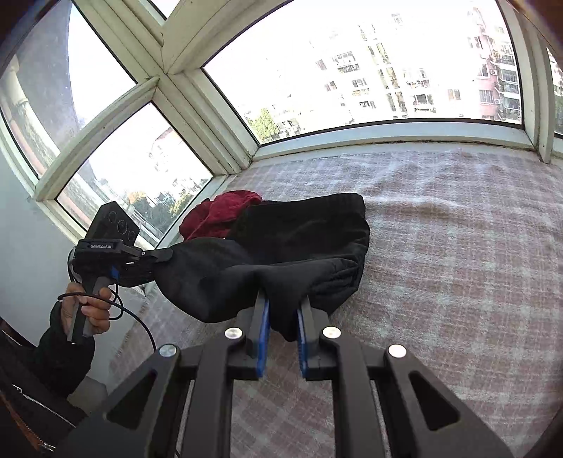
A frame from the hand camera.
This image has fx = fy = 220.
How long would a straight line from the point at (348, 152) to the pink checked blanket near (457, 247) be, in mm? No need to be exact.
273 mm
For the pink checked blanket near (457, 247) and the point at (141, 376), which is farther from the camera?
the pink checked blanket near (457, 247)
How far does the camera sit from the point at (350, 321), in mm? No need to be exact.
192 mm
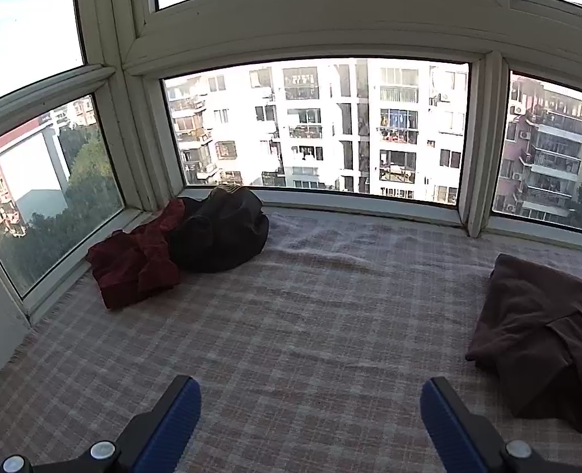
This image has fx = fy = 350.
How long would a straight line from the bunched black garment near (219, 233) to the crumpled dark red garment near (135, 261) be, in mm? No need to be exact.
153 mm
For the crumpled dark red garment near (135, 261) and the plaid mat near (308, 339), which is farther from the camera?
the crumpled dark red garment
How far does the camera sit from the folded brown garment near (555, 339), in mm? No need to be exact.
294 mm
